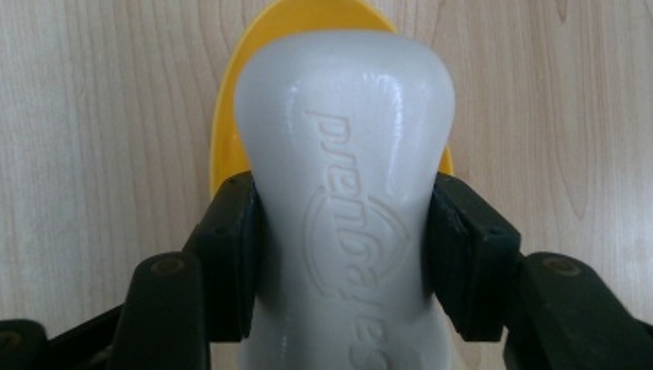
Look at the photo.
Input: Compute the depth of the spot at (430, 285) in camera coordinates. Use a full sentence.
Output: The spot at (430, 285) is at a depth of 7.9 centimetres.
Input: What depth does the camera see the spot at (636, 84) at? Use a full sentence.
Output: The estimated depth of the spot at (636, 84) from the camera is 20.5 centimetres.
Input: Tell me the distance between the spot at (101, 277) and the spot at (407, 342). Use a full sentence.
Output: The distance separating the spot at (101, 277) and the spot at (407, 342) is roughly 14.0 centimetres.
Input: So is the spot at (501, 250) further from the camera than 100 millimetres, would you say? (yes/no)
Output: No.
